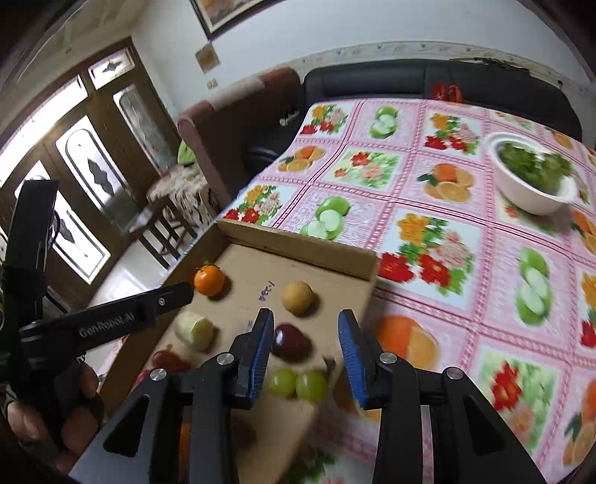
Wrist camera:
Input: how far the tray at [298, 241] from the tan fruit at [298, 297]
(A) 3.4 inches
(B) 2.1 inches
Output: B
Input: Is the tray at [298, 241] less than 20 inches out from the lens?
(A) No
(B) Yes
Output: B
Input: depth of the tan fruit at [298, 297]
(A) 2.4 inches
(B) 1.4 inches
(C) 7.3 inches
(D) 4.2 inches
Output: C
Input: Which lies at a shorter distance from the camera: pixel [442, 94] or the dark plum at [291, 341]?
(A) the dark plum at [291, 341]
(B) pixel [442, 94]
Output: A
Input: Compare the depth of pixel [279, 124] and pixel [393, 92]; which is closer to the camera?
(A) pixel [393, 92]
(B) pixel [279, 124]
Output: A
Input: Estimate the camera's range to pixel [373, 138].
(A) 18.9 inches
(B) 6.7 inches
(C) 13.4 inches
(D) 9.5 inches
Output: C
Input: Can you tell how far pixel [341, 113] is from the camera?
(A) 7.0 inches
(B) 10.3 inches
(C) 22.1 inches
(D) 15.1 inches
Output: D
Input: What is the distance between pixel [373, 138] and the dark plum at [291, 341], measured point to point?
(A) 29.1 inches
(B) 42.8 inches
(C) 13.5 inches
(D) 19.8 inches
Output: C
